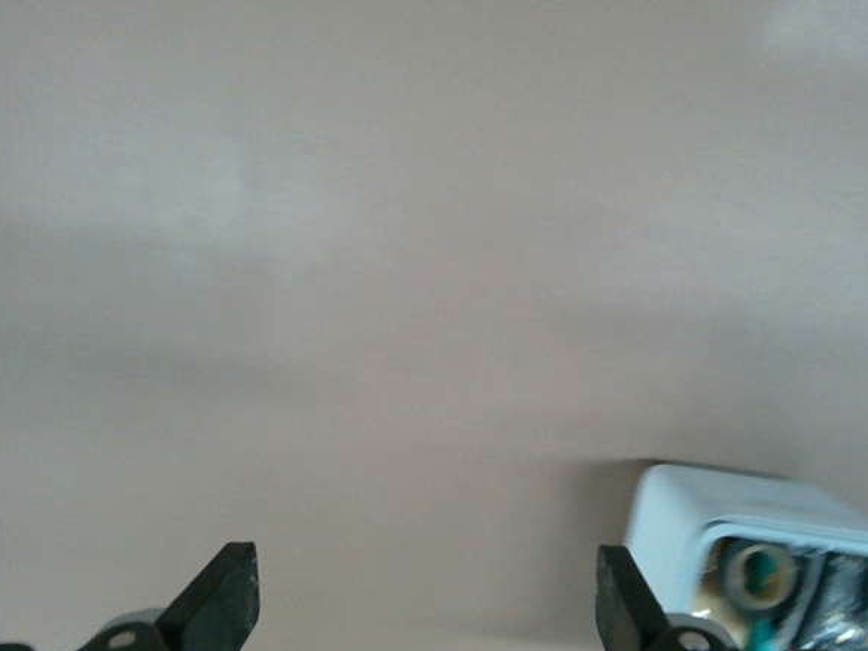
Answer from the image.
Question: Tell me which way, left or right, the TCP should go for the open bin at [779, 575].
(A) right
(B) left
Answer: A

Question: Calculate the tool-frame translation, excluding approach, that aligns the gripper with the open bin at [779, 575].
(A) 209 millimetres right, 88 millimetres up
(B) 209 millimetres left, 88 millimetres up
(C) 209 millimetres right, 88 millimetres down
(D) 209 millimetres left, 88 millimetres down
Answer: C

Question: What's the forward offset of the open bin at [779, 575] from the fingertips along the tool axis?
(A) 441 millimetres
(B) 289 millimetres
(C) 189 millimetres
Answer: C

